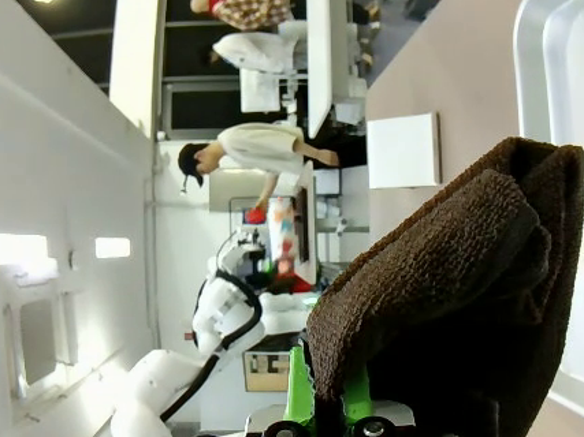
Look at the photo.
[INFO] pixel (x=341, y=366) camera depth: 0.12 meters.
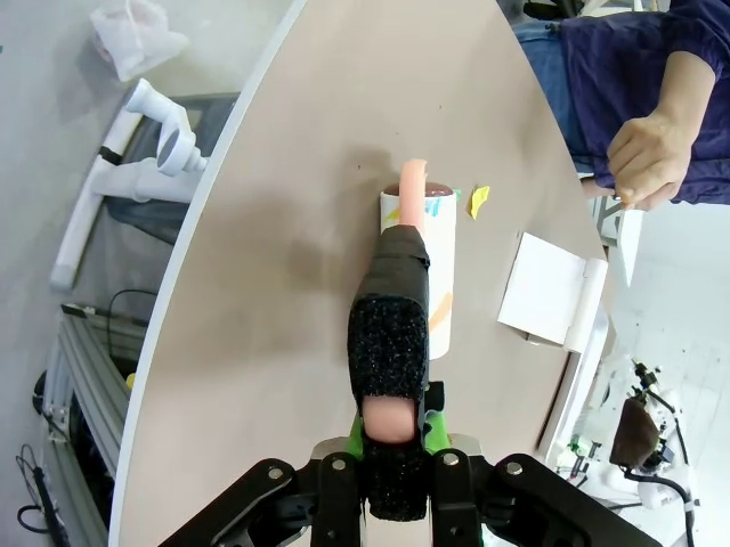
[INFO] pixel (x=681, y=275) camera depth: 3.16 meters.
